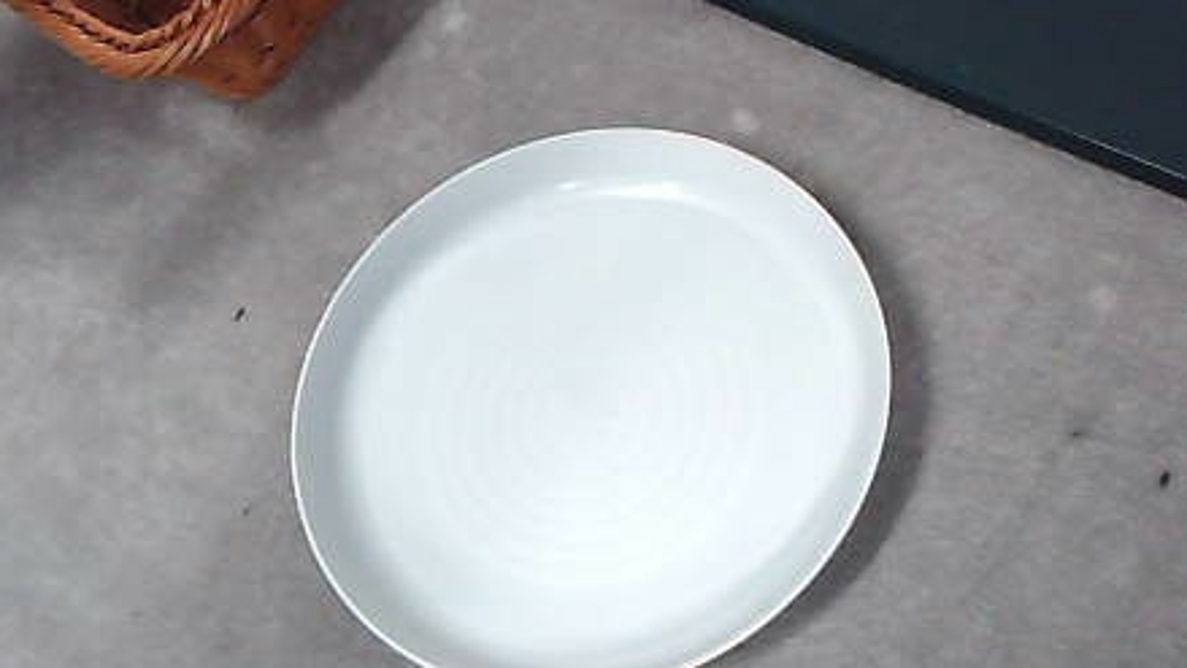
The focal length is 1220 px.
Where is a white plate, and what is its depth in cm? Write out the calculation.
Location: (588, 425)
Opposite edges: (296, 413), (885, 413)
Span in the image = 885 - 296 = 589 px
True span ~ 18.4 cm
Distance from the camera = focal length * true span / span in the image = 1220 * 18.4 / 589 = 38.1 cm
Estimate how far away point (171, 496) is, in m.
0.423
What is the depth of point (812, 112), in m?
0.398
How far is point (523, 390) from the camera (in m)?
0.390
